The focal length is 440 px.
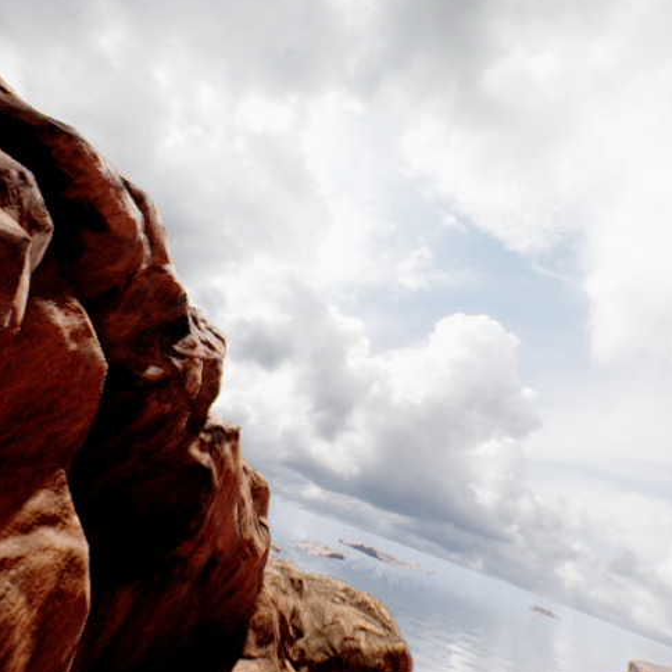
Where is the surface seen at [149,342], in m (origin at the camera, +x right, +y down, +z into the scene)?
(-4.38, 0.13, 10.39)

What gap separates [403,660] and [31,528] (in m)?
16.8

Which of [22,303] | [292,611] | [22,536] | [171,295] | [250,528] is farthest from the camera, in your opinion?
[292,611]

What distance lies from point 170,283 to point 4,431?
16.4 ft

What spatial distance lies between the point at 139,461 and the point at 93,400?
12.4 ft

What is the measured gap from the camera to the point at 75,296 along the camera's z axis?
664 cm

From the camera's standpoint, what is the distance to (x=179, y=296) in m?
10.9

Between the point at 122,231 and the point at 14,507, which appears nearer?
the point at 14,507

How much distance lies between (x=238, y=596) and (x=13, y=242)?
13832 mm

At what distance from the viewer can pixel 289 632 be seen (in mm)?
16540

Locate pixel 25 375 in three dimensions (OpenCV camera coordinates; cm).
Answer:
(-399, 50, 569)

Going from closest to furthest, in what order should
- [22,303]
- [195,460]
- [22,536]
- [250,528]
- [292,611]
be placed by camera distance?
[22,303]
[22,536]
[195,460]
[250,528]
[292,611]

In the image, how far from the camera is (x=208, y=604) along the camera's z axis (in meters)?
13.2

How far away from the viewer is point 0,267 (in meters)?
3.86

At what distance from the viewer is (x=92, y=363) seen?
6782 millimetres

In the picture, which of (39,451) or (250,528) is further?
(250,528)

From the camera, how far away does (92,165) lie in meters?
7.13

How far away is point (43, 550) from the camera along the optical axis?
5.80 m

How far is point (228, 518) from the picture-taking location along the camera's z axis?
13.3 m

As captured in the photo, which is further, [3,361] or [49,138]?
[49,138]

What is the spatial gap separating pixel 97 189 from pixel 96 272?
5.09 feet

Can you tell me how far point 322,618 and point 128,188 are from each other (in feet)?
59.3

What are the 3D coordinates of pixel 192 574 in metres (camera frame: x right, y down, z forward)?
(-3.77, 6.22, 11.77)
